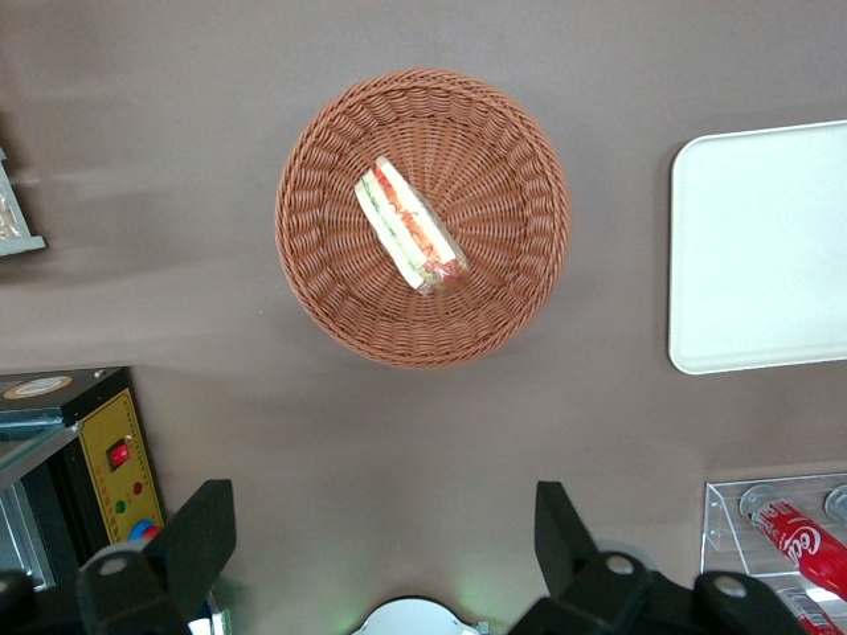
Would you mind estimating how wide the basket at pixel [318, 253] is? roughly 29.0 centimeters
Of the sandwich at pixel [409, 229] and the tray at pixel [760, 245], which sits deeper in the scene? the tray
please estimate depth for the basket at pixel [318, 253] roughly 55.0 centimeters
